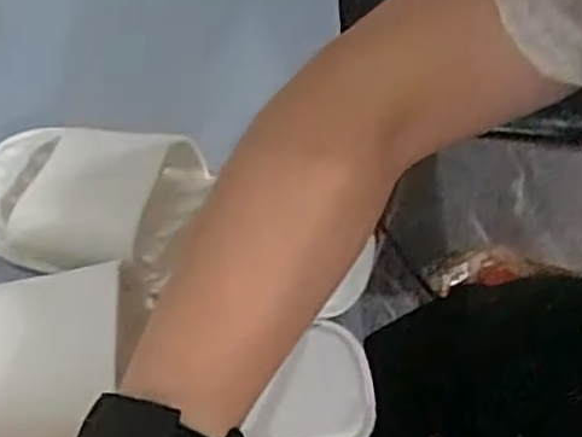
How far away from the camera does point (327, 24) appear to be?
0.822m

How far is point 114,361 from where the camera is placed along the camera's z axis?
0.398m

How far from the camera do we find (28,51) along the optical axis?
642mm

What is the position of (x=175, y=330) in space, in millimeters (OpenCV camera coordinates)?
(-43, 41, 314)

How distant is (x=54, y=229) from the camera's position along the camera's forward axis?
441 mm

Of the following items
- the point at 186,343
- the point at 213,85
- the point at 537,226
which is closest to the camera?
the point at 186,343

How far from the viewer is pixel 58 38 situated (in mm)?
646

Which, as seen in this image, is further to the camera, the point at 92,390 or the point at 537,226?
the point at 537,226

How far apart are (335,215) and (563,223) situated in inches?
44.41

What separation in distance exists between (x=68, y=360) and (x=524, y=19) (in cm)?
25.1

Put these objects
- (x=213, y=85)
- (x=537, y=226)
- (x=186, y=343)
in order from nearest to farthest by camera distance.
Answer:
(x=186, y=343)
(x=213, y=85)
(x=537, y=226)

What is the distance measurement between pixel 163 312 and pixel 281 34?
1.715ft

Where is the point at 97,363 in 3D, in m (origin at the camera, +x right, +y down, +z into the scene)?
(-0.091, 0.069, 0.397)

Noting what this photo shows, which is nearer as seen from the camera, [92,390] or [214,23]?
[92,390]

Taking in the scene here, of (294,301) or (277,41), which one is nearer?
(294,301)

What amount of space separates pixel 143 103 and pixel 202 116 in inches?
2.57

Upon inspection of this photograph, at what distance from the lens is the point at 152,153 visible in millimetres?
449

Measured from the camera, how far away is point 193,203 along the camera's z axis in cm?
49.3

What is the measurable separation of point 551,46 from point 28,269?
0.293 meters

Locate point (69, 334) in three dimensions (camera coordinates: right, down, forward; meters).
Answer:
(-0.106, 0.056, 0.401)

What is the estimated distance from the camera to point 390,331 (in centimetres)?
62.4

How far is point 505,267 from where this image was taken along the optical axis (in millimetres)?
810

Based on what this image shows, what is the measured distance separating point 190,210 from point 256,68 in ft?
1.117
